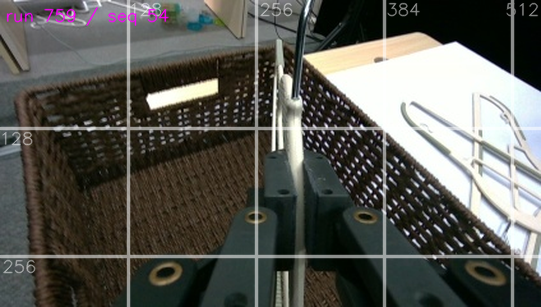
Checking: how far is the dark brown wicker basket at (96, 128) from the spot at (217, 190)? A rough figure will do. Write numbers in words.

one hundred thirty-eight millimetres

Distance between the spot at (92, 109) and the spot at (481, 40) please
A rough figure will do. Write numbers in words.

one thousand three hundred forty-eight millimetres

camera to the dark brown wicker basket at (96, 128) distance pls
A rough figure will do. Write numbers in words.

two hundred seventy-one millimetres

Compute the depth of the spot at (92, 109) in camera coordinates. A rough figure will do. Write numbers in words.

two hundred fifty-five millimetres

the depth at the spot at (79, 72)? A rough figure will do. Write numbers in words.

one thousand four hundred eighteen millimetres

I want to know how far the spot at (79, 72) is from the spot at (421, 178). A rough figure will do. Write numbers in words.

one thousand six hundred eighty-seven millimetres

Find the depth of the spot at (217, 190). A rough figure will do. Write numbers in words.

three hundred twenty-one millimetres

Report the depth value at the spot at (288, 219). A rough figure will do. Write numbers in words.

eighty millimetres

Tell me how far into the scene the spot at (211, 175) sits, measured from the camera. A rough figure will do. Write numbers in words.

three hundred thirty-one millimetres

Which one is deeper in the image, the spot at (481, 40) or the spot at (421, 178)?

the spot at (481, 40)

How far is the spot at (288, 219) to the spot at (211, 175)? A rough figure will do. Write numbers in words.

two hundred sixty-two millimetres

